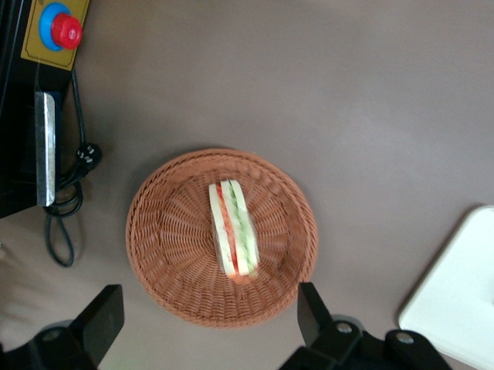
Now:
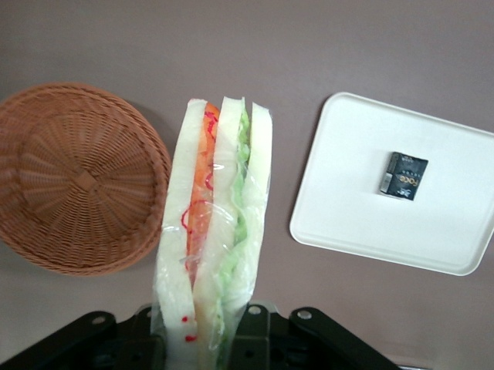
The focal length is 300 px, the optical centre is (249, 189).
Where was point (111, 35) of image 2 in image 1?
[284, 108]
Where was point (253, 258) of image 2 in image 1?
moved
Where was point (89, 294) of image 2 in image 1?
[187, 334]
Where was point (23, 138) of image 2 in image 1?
[176, 185]
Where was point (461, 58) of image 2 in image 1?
out of view
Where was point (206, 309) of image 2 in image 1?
out of view
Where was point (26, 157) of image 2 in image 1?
[173, 202]
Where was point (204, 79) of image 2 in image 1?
[360, 165]
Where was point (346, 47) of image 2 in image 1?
out of view
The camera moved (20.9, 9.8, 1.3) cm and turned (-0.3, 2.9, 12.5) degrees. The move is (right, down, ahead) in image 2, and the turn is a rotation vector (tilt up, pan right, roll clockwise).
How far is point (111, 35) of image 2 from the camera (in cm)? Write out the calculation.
Match in image 1: (284, 108)
Lens distortion: small
Without the rotation = (284, 108) rotated by (0.3, -2.9, -12.5) degrees = (250, 103)
Shift in x = 250 − 111 = 139 px
Pixels from centre = 250 − 249 = 1 px
Depth = (focal length × move right − pixels from centre × move ahead) / shift = (300 × 20.9 − 1 × 1.3) / 139 = (6270 − 1.3) / 139 = 6268.7 / 139 = 45.1 cm
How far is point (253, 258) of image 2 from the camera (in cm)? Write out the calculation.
Match in image 1: it moved, so can't triangulate
Depth ≈ 12.1 cm
